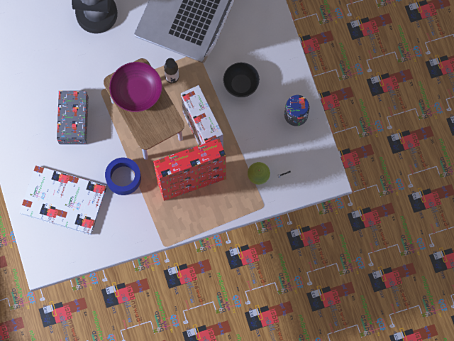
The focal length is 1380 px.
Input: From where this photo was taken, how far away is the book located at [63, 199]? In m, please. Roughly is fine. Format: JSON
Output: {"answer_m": 4.2}
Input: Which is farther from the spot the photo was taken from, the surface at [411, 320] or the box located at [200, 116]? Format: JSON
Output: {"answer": "surface at [411, 320]"}
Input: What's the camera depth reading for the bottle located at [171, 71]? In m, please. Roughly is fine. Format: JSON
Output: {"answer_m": 4.3}
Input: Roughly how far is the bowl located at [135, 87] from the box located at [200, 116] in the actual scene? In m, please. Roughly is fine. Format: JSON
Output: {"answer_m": 0.2}
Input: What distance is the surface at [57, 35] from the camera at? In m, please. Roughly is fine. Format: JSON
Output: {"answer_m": 4.4}
